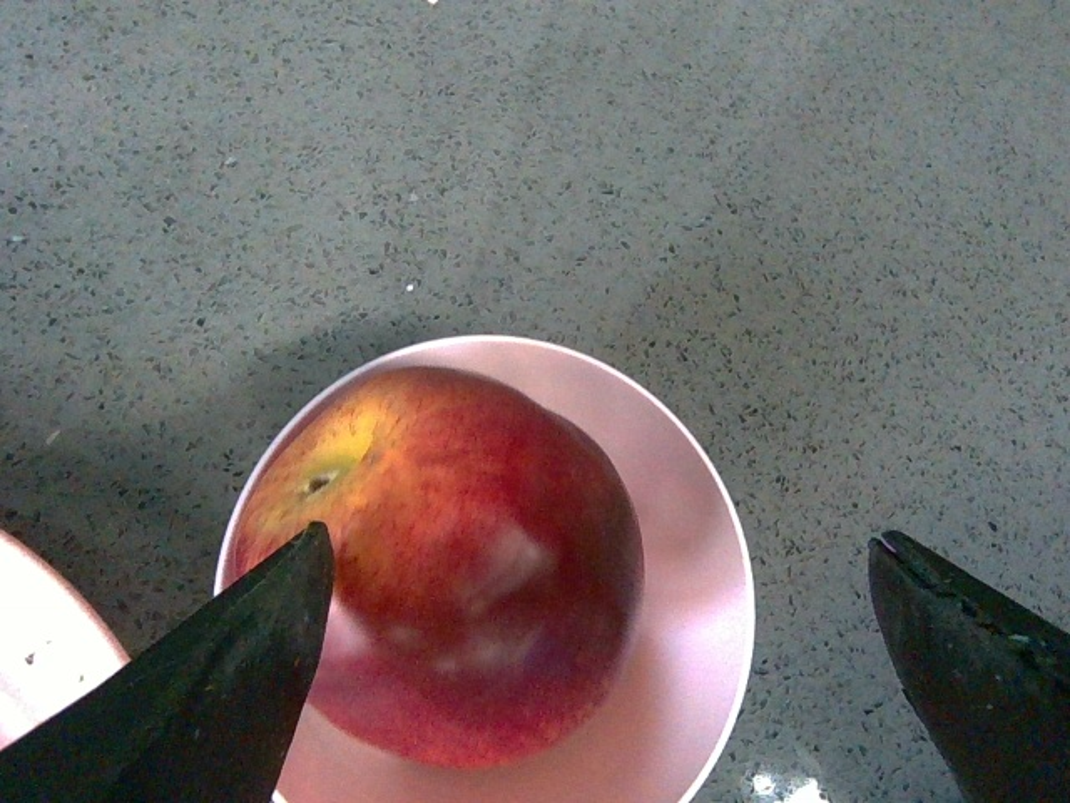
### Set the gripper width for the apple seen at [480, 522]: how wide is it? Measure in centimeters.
About 7.5 cm

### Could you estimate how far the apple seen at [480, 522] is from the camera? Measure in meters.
About 0.105 m

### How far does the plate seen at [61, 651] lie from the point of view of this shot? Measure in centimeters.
About 15.1 cm

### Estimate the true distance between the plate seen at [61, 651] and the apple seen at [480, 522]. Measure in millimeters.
About 115 mm

